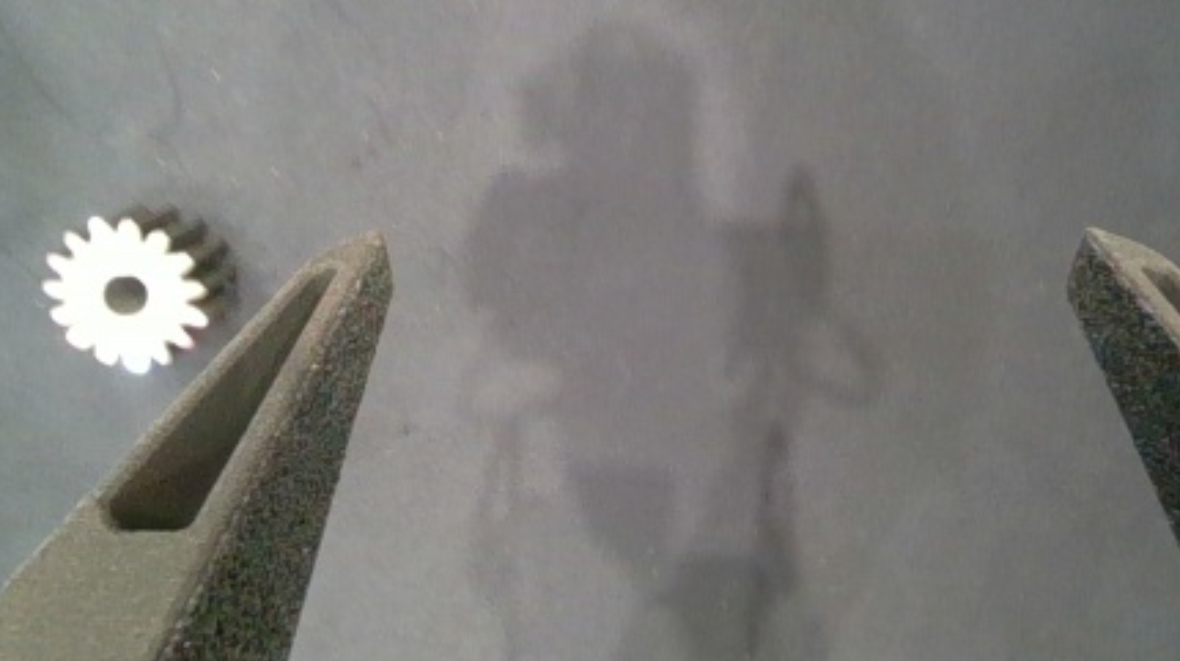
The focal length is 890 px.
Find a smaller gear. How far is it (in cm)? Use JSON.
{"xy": [138, 286], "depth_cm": 29.9}
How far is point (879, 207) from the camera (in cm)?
32.9
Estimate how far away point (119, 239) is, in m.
0.28
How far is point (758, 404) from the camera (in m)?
0.35
